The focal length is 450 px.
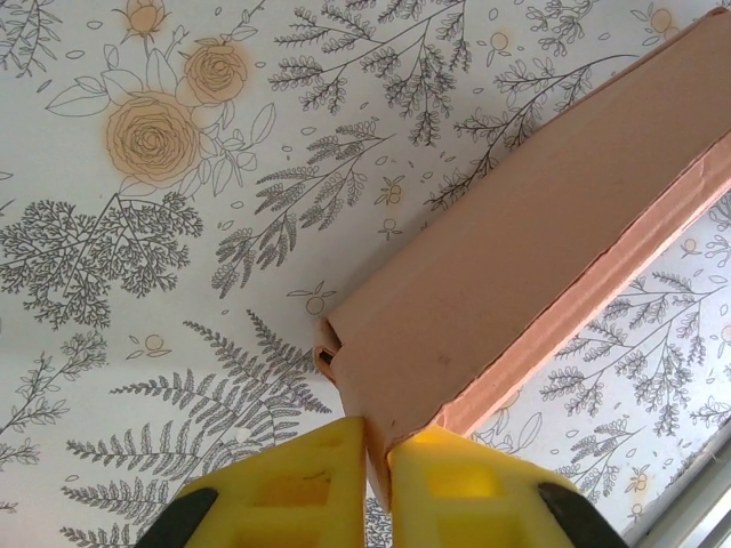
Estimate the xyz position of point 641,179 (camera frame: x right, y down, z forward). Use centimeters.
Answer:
(6.1, -2.1, 9.9)

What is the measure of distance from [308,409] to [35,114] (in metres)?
0.177

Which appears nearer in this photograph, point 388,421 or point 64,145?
point 388,421

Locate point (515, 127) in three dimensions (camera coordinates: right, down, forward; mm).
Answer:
(74, -75, 224)

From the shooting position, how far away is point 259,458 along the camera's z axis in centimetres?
7.3

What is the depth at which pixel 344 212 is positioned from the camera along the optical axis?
0.211m

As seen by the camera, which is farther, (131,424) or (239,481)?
(131,424)

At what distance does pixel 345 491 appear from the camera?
0.063 metres

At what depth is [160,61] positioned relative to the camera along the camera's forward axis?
7.78 inches

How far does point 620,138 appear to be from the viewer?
113 mm

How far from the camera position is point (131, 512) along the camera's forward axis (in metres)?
0.197

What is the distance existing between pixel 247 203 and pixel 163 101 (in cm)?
5.8

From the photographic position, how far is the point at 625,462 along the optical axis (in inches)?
9.28

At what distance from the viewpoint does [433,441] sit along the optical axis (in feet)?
0.255

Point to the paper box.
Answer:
(514, 263)

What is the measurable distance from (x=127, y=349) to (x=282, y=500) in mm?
156

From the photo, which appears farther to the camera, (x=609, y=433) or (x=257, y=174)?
(x=609, y=433)

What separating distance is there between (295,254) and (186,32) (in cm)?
11.1
